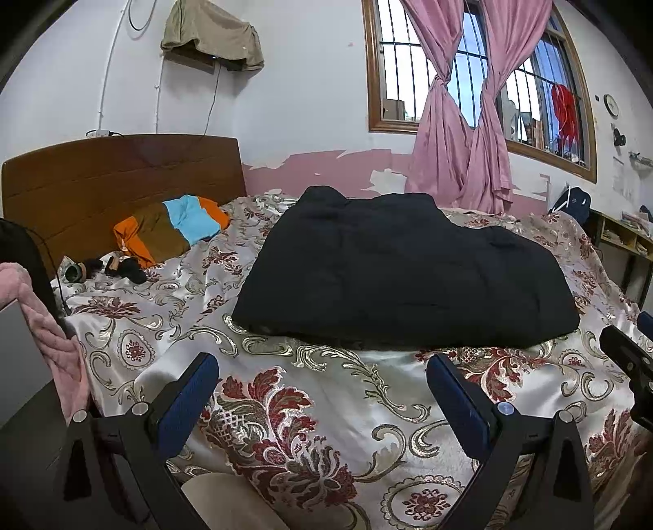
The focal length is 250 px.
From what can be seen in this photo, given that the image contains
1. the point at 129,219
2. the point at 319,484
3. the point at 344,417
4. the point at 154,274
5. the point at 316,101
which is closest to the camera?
the point at 319,484

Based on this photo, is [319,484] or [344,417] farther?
[344,417]

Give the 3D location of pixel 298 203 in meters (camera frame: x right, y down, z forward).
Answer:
(-0.042, -0.145, 0.432)

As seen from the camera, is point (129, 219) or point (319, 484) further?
point (129, 219)

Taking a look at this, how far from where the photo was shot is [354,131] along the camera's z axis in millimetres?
1319

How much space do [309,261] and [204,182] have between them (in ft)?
3.819

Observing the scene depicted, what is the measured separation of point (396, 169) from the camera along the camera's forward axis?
1355mm

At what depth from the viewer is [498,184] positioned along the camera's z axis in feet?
3.649

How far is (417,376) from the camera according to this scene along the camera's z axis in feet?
0.919

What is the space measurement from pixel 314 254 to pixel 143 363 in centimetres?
30.3

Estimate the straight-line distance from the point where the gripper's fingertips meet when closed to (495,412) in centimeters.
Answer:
9.1

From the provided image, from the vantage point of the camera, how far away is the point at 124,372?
10.47 inches

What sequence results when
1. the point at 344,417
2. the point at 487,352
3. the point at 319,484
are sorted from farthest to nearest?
1. the point at 487,352
2. the point at 344,417
3. the point at 319,484

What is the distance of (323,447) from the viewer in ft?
0.632

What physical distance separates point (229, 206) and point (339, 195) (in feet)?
3.325

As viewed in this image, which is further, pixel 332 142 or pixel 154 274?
pixel 332 142

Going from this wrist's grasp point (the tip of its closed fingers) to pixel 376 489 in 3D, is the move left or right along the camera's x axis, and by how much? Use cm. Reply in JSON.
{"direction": "right", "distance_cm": 4.9}

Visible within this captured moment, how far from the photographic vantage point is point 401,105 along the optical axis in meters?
1.215

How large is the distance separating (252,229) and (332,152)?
784 mm

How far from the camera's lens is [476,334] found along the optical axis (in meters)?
0.273

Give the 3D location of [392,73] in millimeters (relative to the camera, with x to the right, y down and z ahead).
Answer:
(437, -1323, 1122)

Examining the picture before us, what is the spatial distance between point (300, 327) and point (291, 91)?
1.642 metres

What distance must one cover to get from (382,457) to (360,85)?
170.7cm

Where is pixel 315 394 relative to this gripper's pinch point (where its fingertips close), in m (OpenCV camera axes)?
(-0.007, 0.082, 0.118)

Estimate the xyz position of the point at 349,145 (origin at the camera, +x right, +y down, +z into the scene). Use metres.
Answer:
(0.165, -0.847, 1.366)

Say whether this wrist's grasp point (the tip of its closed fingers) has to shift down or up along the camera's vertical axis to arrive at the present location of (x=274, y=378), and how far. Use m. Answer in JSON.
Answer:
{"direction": "down", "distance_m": 0.061}

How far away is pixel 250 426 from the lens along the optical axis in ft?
0.627
